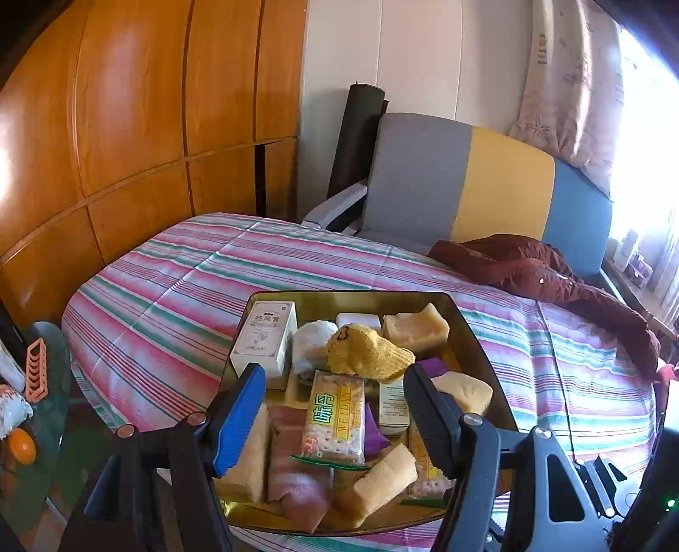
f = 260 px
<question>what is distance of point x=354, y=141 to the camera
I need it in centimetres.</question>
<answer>Approximately 99.1cm</answer>
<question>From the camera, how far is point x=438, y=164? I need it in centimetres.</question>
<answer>Approximately 85.5cm</answer>
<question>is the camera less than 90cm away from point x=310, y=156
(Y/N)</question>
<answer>N</answer>
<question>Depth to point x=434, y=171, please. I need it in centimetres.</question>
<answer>Approximately 87.3cm</answer>
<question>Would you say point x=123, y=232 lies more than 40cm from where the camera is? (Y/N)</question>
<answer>Y</answer>
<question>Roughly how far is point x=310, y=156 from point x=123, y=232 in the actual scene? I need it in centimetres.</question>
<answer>Approximately 105.9cm</answer>
